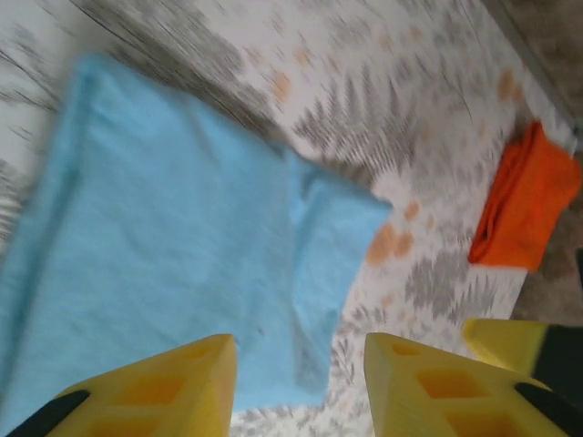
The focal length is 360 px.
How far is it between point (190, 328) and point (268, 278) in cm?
5.8

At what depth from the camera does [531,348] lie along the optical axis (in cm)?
19.7

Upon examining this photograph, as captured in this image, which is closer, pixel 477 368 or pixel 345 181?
pixel 477 368

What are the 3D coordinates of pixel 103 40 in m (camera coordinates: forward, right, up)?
(0.177, -0.097, 0.090)

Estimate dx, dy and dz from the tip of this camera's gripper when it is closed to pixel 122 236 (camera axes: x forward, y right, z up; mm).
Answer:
(93, -93, 25)

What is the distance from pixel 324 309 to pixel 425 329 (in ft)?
0.790

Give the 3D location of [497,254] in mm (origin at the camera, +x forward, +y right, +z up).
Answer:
(521, 300, -52)

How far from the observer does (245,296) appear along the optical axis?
0.765ft

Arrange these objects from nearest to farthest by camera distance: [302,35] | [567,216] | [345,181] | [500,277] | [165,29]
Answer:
[165,29] → [302,35] → [345,181] → [500,277] → [567,216]

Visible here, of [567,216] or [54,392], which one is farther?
[567,216]

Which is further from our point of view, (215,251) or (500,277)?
(500,277)

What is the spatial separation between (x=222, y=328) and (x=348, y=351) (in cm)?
20.0

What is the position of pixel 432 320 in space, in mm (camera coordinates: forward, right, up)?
(486, 190, -140)

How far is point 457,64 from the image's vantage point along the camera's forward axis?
36.1 cm

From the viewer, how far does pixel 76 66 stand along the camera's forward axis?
0.173 m

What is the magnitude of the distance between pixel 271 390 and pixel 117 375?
0.213 m

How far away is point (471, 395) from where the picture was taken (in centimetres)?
6.7

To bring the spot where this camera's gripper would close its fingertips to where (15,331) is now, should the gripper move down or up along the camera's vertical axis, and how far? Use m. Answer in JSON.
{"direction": "down", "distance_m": 0.023}

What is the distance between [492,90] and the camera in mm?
416

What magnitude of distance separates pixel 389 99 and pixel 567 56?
344 millimetres

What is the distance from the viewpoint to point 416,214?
0.391m

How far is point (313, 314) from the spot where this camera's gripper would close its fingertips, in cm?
21.3

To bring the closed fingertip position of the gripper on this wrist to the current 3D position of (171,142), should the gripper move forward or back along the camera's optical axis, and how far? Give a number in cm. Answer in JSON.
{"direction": "forward", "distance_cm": 9.1}

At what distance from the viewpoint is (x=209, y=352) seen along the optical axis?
0.257 ft

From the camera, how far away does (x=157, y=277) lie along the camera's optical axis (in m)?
0.203

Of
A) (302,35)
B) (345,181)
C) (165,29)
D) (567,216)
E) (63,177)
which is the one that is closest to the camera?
(63,177)

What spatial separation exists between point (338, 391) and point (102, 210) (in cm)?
32.4
